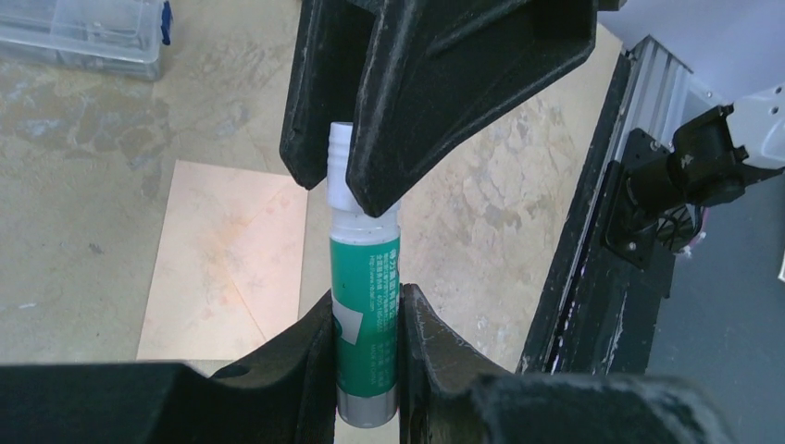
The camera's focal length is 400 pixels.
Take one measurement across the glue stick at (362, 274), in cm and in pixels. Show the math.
Actual size ≈ 1.8 cm
Edge pixels: (332, 276), (397, 273)
Size in the image = sqrt((397 - 332)^2 + (276 - 273)^2) = 65 px
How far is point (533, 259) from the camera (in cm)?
43.9
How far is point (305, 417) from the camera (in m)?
0.076
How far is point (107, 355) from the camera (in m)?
0.282
